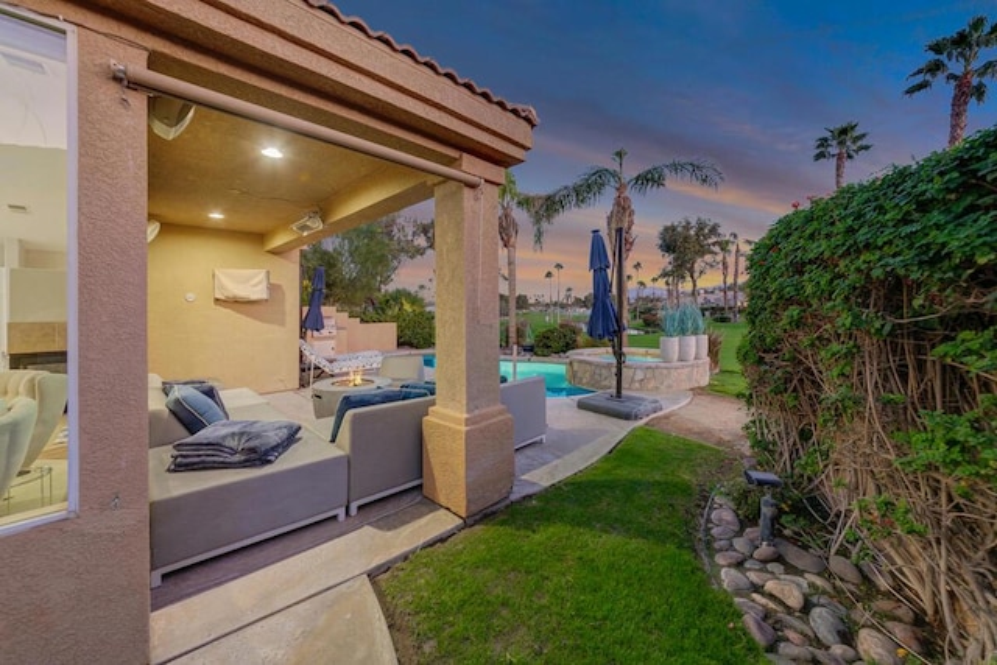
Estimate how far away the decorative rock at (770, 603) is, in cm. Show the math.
Endpoints: (750, 594), (785, 612)
Physical size ~ 27.1 cm
Size in pixels = sqrt((785 - 750)**2 + (612 - 594)**2) = 39 px
Focal length ~ 370 px
Depth = focal length * physical size / size in pixels = 370 * 27.1 / 39 = 257.1 cm
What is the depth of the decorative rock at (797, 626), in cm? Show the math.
Endpoints: (775, 616), (813, 632)
Physical size ~ 26.3 cm
Size in pixels = sqrt((813 - 775)**2 + (632 - 616)**2) = 41 px
Depth = focal length * physical size / size in pixels = 370 * 26.3 / 41 = 237.3 cm
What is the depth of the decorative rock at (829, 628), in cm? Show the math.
Endpoints: (814, 606), (841, 645)
Physical size ~ 29.1 cm
Size in pixels = sqrt((841 - 814)**2 + (645 - 606)**2) = 47 px
Depth = focal length * physical size / size in pixels = 370 * 29.1 / 47 = 229.1 cm
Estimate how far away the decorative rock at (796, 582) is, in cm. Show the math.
Endpoints: (780, 575), (809, 591)
Physical size ~ 24.3 cm
Size in pixels = sqrt((809 - 780)**2 + (591 - 575)**2) = 33 px
Depth = focal length * physical size / size in pixels = 370 * 24.3 / 33 = 272.5 cm
